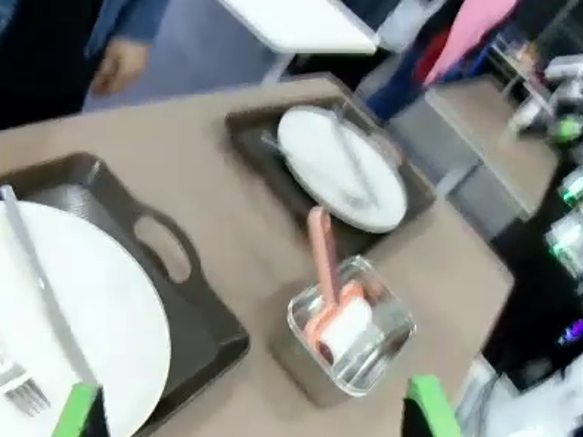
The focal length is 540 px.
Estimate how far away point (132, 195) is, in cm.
56.8
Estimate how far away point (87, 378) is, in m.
0.431
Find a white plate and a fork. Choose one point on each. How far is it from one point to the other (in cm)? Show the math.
White plate: at (309, 133), depth ≈ 89.5 cm
Fork: at (16, 384), depth ≈ 39.3 cm
Gap in the image plane ≈ 41.8 cm
Depth gap = 89.5 - 39.3 = 50.2 cm
Total distance = √(gap in the image plane² + depth gap²) = √(41.8² + 50.2²) = 65.3 cm
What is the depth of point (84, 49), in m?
0.677
